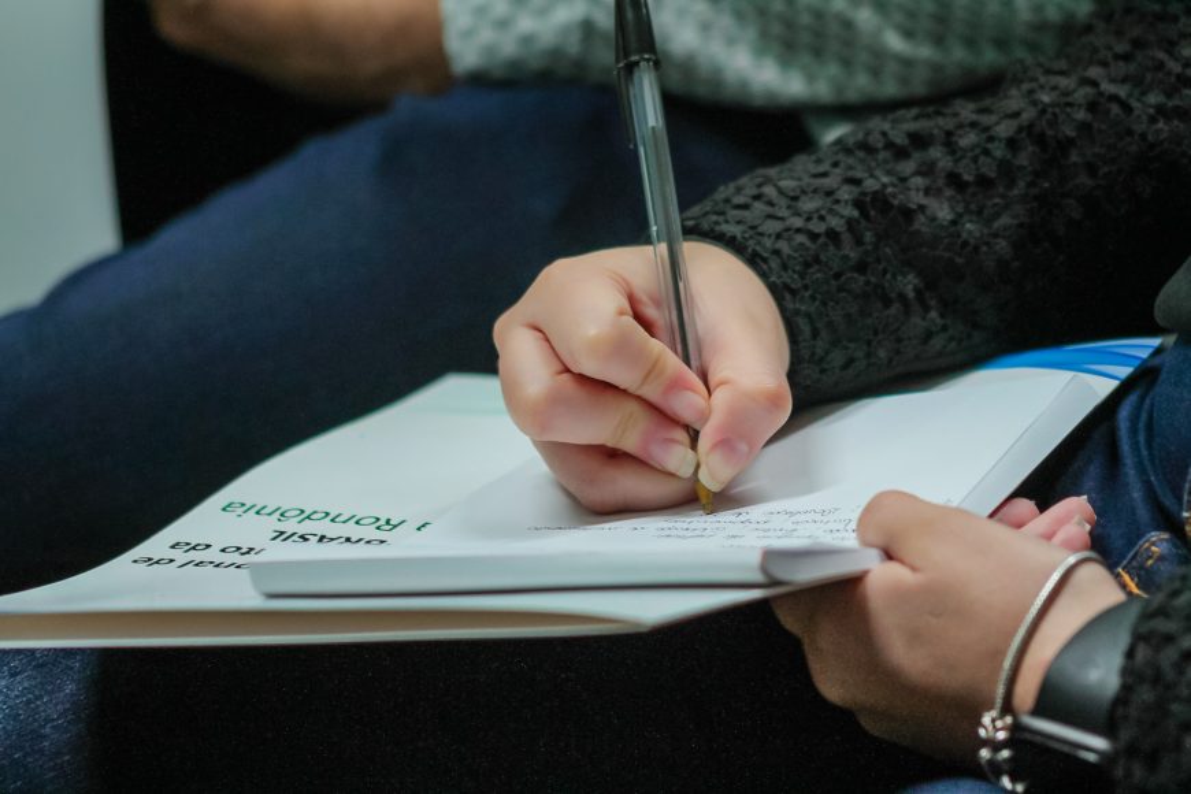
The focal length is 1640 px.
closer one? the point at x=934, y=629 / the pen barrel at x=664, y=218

point at x=934, y=629

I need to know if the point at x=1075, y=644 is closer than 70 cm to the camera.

yes

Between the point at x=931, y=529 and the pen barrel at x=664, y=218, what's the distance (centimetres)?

11.9

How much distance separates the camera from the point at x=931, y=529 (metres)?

0.391

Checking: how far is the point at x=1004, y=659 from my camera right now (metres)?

0.378

